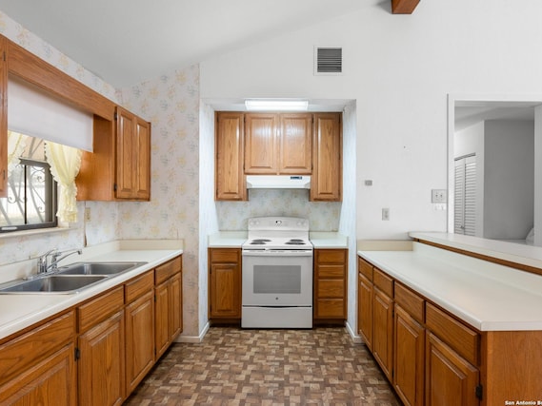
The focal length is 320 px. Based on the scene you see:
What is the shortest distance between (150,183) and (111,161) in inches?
27.9

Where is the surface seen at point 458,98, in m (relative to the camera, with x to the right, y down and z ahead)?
(1.78, -0.99, 2.97)

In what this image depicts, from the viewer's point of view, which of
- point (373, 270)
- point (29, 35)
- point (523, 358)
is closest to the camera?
point (523, 358)

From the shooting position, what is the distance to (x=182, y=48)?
274 cm

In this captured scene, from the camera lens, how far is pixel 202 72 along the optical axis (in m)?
3.11

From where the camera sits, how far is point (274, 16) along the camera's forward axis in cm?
268

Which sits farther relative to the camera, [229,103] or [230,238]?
[230,238]

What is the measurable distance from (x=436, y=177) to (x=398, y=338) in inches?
65.9

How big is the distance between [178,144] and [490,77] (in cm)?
301

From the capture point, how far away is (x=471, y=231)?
15.9 feet

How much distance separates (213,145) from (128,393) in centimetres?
245

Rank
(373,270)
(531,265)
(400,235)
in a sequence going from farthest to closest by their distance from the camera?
(400,235) > (373,270) > (531,265)

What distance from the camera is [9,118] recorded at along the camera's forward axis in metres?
1.71

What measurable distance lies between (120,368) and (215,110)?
265cm

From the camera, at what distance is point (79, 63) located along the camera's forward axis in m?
2.53

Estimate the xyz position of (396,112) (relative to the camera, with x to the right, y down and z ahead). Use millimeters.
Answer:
(1202, -865, 3018)

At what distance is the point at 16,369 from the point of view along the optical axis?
1.21 metres

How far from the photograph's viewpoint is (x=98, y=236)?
112 inches

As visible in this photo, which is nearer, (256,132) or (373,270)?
(373,270)

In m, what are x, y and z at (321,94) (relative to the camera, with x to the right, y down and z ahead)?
(0.49, -1.04, 3.06)

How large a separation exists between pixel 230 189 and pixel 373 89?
185cm

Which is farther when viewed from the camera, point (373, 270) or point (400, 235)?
point (400, 235)

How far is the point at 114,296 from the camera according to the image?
1.91 meters
